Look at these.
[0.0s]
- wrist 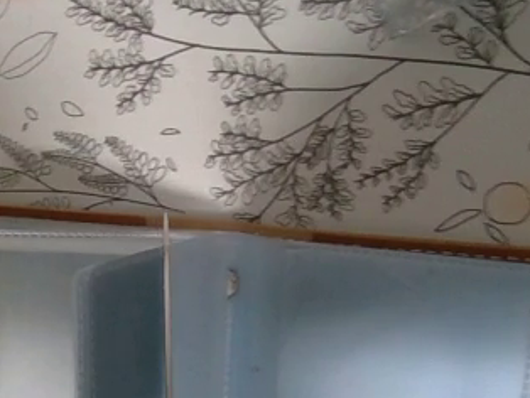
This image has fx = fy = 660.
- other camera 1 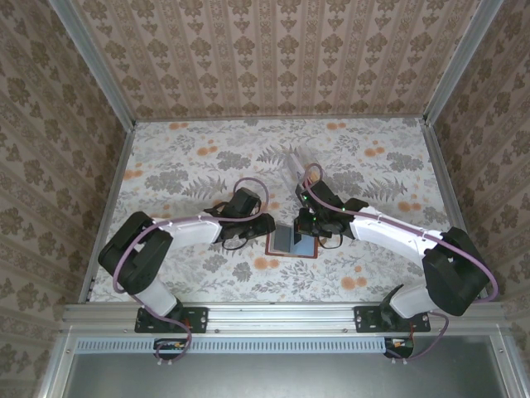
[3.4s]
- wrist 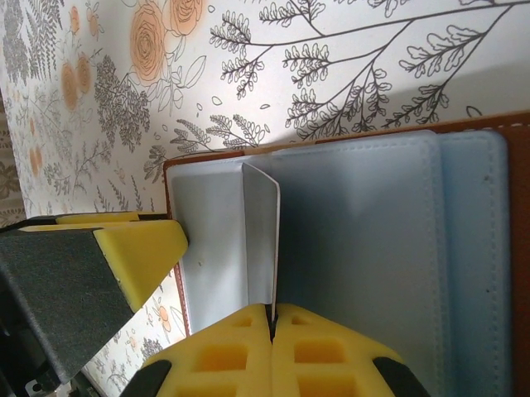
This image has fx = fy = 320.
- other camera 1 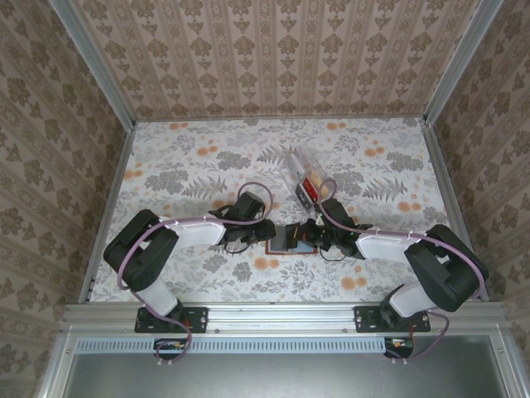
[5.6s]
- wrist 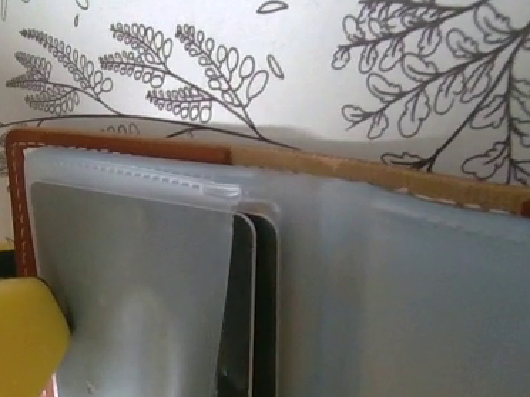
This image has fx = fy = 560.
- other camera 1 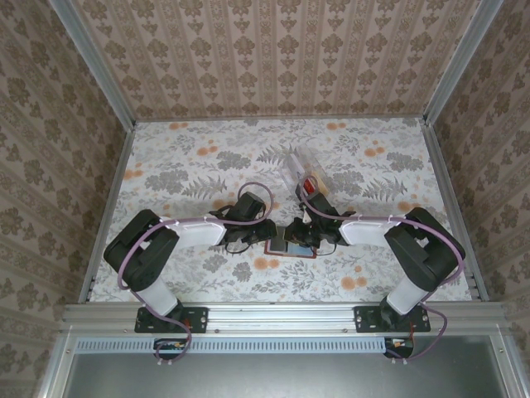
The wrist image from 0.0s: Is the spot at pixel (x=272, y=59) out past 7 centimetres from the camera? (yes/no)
yes
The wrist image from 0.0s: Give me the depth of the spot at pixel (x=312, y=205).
The spot at pixel (x=312, y=205) appears at a camera distance of 15.6 centimetres.
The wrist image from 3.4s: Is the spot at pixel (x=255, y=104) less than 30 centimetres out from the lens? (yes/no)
yes
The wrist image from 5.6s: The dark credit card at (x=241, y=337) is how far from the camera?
The estimated depth of the dark credit card at (x=241, y=337) from the camera is 8.0 centimetres.
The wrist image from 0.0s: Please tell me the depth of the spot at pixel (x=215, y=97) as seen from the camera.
The distance between the lens and the spot at pixel (x=215, y=97) is 16.1 centimetres.
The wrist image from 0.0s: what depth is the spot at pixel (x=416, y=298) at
Looking through the camera, the spot at pixel (x=416, y=298) is about 14.4 centimetres away.
